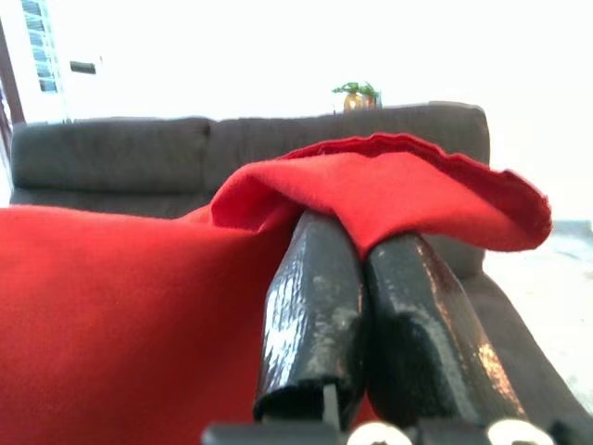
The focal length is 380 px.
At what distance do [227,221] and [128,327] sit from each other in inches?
1.27

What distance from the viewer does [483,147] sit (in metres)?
0.838

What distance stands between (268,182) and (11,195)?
1315 mm

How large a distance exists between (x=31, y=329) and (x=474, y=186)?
10.0 cm

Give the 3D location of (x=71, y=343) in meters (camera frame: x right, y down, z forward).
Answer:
(-0.046, 0.025, 0.077)

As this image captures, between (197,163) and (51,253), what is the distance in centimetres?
89.4

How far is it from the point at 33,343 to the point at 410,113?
873 mm

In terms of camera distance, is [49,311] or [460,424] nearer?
[460,424]

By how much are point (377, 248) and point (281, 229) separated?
3.3 cm

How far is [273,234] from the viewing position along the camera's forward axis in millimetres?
88

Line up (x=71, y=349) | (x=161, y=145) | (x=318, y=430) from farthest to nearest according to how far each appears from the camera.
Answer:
1. (x=161, y=145)
2. (x=71, y=349)
3. (x=318, y=430)

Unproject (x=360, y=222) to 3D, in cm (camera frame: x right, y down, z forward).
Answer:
(1.1, 0.0, 6.5)

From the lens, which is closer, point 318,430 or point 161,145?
point 318,430

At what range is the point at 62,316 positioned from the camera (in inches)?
3.11

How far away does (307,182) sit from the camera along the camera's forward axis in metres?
0.076

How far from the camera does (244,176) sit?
0.285ft

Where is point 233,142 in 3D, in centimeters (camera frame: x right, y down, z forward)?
(-15.3, -18.9, 90.6)

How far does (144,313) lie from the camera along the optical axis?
0.079 meters

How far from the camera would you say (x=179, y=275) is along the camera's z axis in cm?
8.2

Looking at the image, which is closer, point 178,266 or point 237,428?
point 237,428

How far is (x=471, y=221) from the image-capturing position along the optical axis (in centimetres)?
7.5

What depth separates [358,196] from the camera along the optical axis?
0.231 ft

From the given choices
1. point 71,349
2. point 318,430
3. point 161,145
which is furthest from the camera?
point 161,145
